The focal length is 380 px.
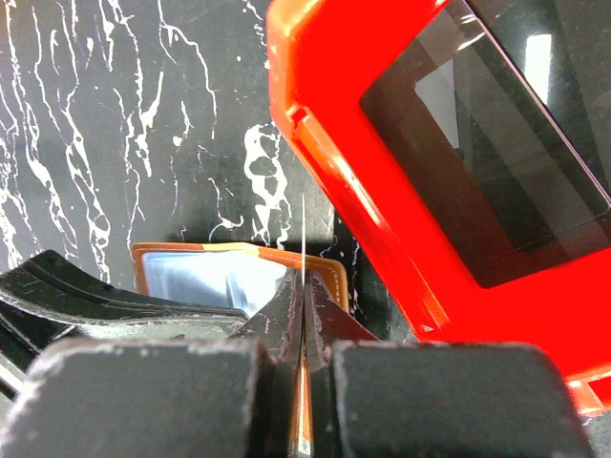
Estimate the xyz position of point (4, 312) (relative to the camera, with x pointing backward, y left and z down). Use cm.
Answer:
(-16.5, 13.6, 3.5)

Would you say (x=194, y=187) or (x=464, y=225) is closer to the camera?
(x=464, y=225)

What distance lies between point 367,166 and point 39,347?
0.168 m

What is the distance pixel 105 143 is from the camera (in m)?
0.253

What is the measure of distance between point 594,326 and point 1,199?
435mm

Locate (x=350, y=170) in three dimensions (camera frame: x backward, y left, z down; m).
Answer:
(-0.129, -0.014, -0.022)

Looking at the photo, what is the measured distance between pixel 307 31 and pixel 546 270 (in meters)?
0.115

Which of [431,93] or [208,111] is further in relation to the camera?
[208,111]

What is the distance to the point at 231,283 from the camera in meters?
0.213

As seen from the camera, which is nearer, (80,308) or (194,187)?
(80,308)

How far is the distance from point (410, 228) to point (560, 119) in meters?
0.058

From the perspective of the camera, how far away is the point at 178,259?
0.741 feet

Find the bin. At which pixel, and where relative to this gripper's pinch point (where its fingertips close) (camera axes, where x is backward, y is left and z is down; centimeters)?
(325, 142), offset (1.9, -0.7, -5.1)

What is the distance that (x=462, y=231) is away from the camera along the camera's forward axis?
0.151 metres

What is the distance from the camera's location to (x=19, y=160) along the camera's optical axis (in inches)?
12.13

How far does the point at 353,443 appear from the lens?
0.030m

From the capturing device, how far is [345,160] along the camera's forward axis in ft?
0.426

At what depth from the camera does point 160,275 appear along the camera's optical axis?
23.3 centimetres
